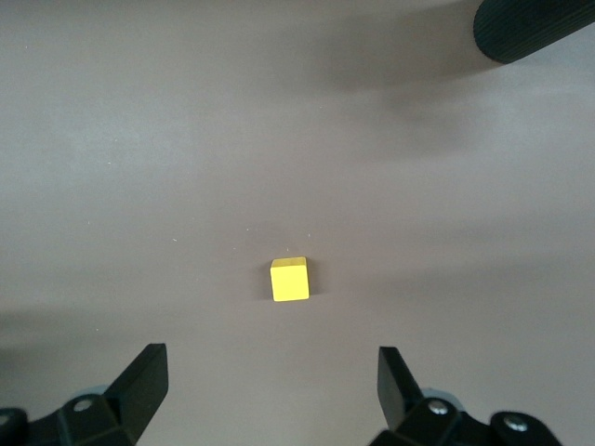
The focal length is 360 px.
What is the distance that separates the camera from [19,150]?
51.3 cm

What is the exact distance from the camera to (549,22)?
350 mm

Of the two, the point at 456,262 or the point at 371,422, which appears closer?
the point at 456,262

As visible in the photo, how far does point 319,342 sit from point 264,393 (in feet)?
0.41

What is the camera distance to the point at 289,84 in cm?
49.2

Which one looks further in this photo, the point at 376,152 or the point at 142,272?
the point at 142,272

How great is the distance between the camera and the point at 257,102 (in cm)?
49.7

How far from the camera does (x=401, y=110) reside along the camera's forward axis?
495 millimetres

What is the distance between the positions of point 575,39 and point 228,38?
462 millimetres

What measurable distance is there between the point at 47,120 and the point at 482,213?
2.087 ft

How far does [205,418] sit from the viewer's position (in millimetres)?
585

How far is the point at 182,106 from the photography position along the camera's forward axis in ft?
1.64

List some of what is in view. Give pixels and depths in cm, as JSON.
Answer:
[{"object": "block", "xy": [289, 279], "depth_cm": 49.2}]

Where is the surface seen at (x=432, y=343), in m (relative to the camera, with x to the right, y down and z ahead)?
(0.206, 0.184, 0.555)

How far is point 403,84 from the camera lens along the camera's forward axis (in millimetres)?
489

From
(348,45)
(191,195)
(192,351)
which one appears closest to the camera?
(348,45)

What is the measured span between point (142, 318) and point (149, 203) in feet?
0.59

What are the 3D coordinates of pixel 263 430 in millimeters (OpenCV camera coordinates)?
(-60, 339, 587)
